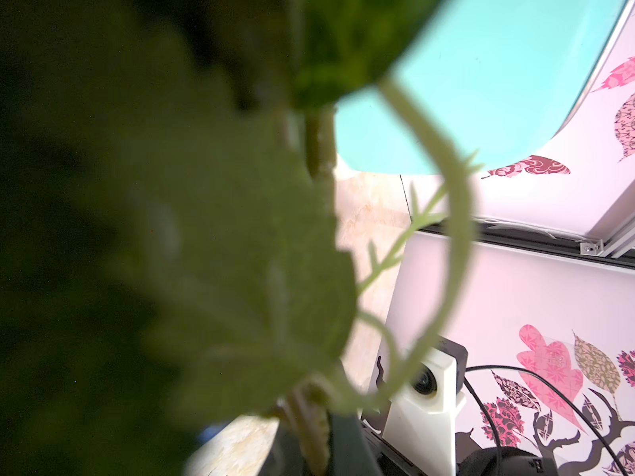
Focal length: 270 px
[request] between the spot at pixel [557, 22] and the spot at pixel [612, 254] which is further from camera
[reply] The spot at pixel [612, 254].
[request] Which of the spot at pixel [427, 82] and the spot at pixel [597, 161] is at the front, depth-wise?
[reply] The spot at pixel [427, 82].
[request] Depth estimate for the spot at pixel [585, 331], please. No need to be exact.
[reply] Approximately 59cm.
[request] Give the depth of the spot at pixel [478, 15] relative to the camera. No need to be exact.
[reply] Approximately 11cm.
